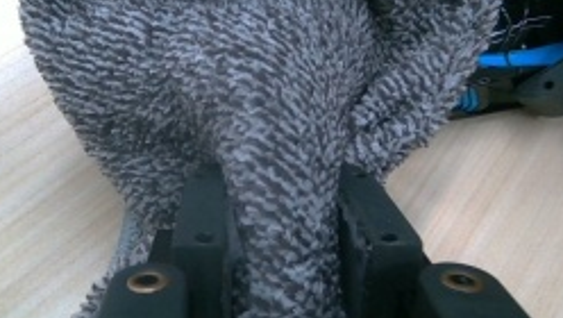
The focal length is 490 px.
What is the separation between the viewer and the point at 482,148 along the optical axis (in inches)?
7.15

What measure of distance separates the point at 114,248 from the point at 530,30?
0.16 metres

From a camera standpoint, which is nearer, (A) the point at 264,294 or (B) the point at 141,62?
(A) the point at 264,294

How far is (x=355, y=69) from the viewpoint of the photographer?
0.11 meters

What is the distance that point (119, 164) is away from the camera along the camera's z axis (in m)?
0.11

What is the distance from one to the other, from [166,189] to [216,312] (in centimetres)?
4.3

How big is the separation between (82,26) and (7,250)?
70mm

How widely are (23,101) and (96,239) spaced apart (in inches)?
2.27

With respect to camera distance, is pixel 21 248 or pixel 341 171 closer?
pixel 341 171

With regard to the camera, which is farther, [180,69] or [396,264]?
[180,69]

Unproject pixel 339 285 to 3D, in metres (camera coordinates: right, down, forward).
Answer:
(0.010, 0.021, 0.084)

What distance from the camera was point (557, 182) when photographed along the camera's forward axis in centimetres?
17.9

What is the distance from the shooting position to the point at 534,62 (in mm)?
175

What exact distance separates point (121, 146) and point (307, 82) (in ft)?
0.14

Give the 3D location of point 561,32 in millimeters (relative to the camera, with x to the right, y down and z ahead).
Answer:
(96, -43, 182)

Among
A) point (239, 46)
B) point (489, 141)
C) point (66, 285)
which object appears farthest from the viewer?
point (489, 141)

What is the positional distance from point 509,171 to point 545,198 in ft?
0.05

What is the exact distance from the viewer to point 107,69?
10.0cm

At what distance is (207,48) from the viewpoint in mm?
98

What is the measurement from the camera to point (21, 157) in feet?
0.48

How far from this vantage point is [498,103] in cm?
18.6

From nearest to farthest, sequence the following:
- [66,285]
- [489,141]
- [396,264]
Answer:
[396,264] → [66,285] → [489,141]

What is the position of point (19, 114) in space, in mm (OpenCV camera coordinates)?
(-86, -15, 154)
